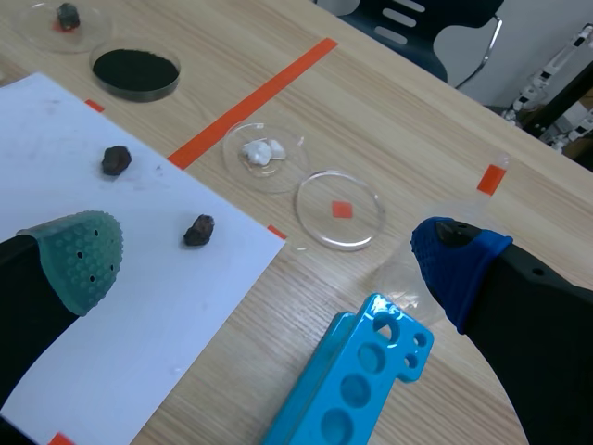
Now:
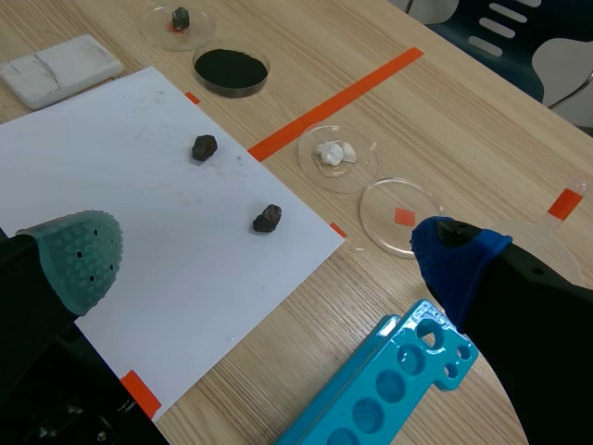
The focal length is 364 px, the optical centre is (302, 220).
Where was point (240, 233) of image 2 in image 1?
[172, 250]
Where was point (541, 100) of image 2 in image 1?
[448, 83]
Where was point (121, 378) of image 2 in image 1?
[47, 444]
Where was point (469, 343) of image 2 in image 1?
[424, 329]
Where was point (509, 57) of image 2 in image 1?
[413, 44]
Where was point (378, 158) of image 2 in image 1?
[307, 153]
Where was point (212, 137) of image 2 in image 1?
[124, 148]
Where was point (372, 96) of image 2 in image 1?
[294, 90]
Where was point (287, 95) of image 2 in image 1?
[204, 94]
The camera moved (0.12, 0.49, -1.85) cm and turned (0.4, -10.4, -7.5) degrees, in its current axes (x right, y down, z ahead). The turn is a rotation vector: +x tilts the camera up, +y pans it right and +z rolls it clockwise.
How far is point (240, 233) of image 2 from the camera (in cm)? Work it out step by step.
Same point in image 1: (172, 250)
Lens distortion: small
Without the rotation = (172, 250) rotated by (-0.4, 10.4, 7.5) degrees = (240, 239)
Disparity in y = 239 − 233 = 6 px, too small to triangulate
Depth ≈ 33.0 cm
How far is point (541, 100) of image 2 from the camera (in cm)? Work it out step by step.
Same point in image 1: (448, 83)
Lens distortion: small
Without the rotation = (448, 83) rotated by (-0.4, 10.4, 7.5) degrees = (550, 99)
Disparity in x = 550 − 541 = 9 px, too small to triangulate
Depth ≈ 108.8 cm
